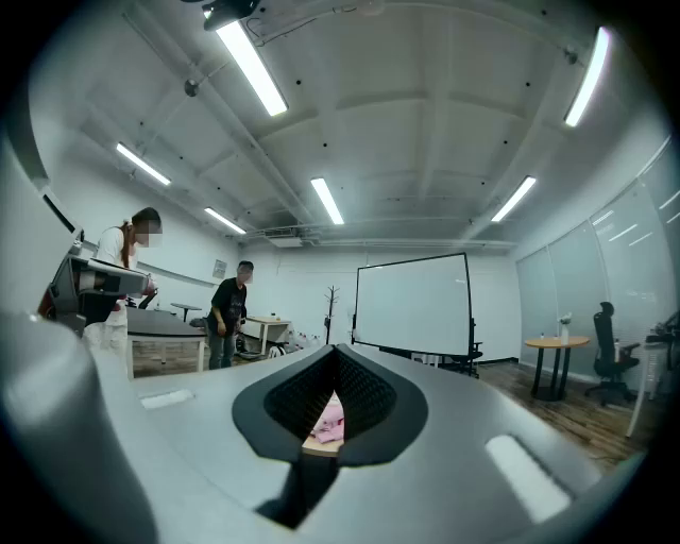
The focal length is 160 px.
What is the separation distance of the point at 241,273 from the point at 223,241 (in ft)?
13.087

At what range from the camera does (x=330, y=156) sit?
2483mm

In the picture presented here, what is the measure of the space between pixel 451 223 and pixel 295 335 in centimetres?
475.0

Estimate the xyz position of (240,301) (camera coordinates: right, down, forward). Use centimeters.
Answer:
(-112.7, 39.8, 170.3)

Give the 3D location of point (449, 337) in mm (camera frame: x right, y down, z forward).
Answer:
(955, 592, 1131)

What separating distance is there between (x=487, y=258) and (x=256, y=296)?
6.383 m

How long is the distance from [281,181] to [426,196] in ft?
10.396

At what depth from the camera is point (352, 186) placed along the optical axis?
3159mm

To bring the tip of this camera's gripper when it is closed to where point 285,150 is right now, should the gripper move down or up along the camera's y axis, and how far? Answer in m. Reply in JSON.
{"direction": "up", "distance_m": 2.055}

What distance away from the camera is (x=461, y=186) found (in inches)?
105.23

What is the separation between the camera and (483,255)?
10.327ft

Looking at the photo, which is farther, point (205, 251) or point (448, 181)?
point (205, 251)

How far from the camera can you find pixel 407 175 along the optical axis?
2.747 metres

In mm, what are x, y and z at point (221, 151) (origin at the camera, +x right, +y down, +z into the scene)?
(-1995, -2010, 2062)

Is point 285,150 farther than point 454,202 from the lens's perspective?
No

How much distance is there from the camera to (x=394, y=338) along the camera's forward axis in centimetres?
146.3

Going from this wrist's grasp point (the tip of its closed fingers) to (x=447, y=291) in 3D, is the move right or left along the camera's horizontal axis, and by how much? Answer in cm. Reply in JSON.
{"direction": "right", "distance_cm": 97.9}

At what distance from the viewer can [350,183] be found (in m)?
3.084

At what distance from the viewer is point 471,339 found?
39.66 inches

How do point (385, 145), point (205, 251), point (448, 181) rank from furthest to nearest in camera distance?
point (205, 251) > point (448, 181) > point (385, 145)

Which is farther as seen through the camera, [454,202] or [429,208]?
[429,208]

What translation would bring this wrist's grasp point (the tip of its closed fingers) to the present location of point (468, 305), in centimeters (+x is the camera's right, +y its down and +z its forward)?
(109.3, 26.3, 99.1)

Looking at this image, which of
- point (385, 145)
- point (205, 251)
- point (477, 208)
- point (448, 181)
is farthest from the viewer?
point (205, 251)

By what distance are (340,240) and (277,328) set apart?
2845 mm

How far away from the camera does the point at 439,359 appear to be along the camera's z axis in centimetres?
255.5

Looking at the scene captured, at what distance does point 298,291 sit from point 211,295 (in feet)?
9.225

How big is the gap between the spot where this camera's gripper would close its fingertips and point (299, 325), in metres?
4.141
